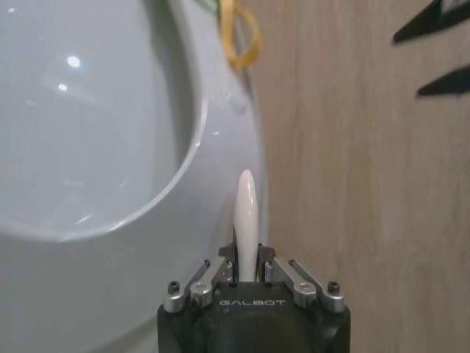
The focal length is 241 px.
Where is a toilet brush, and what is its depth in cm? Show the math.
Location: (245, 217)
Edges: (234, 226), (258, 225)
Span in pixels = √((258 - 234)² + (226 - 225)²) = 24 px
Physical span ≈ 1.9 cm
Distance from the camera = focal length × physical span / span in pixels = 241 × 1.9 / 24 = 19.1 cm
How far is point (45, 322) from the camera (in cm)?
14.4
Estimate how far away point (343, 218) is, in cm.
47.9
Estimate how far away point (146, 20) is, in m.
0.282
